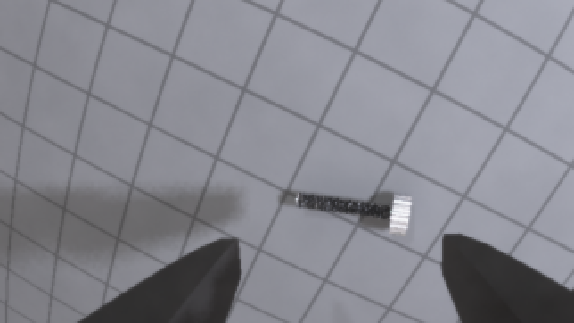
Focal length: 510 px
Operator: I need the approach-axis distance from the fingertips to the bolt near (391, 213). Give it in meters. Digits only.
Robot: 0.116
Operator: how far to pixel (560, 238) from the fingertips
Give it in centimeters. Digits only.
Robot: 19.0
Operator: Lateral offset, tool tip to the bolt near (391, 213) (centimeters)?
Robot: 2.9 to the right
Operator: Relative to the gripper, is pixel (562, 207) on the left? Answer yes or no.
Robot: no
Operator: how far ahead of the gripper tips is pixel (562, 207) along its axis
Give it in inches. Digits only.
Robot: 4.7
